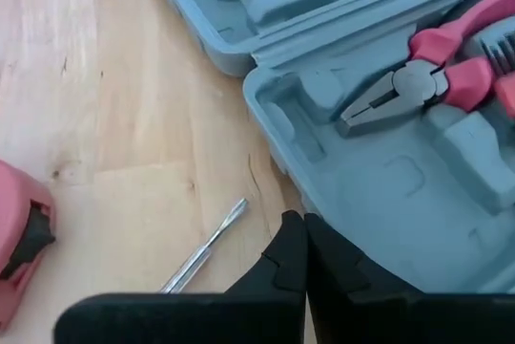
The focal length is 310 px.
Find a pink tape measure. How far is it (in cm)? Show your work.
Pixel: (13, 209)
Opposite edges: (13, 168), (13, 314)
Apparent size = 314 - 168 = 146 px
True size ~ 5.2 cm
Distance from the camera = focal length * true size / apparent size = 310 * 5.2 / 146 = 11.0 cm
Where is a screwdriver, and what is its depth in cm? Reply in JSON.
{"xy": [180, 278], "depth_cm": 11.8}
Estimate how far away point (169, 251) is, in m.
0.122
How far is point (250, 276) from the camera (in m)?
0.063
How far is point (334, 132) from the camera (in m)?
0.140
